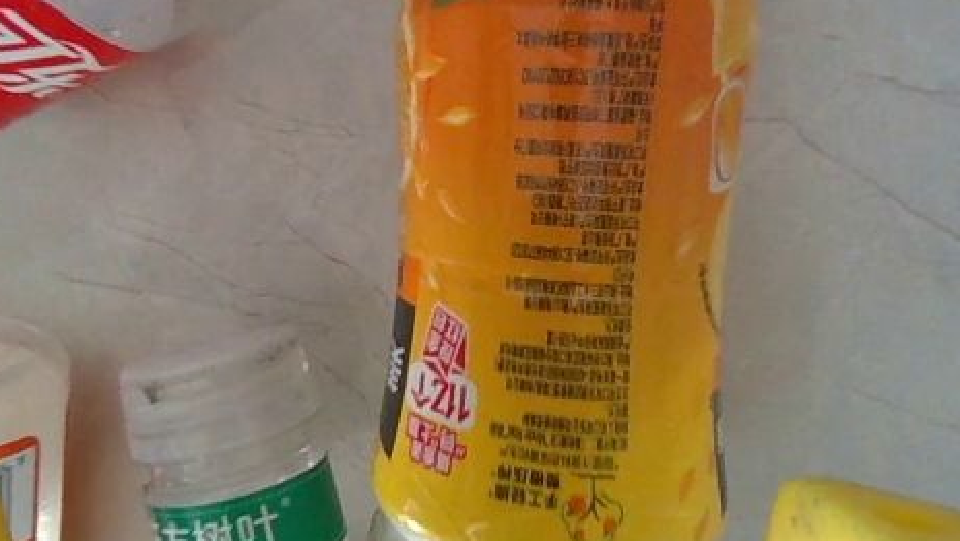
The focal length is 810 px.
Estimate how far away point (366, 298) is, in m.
0.191
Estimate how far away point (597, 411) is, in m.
0.119
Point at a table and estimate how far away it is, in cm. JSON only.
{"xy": [919, 238], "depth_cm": 15.5}
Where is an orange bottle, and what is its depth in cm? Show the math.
Location: (568, 133)
Edges: (402, 212), (726, 219)
Span in pixels = sqrt((726 - 402)^2 + (219 - 212)^2) = 324 px
Physical span: about 5.0 cm
Depth = focal length * physical span / span in pixels = 810 * 5.0 / 324 = 12.5 cm
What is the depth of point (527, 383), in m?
0.121
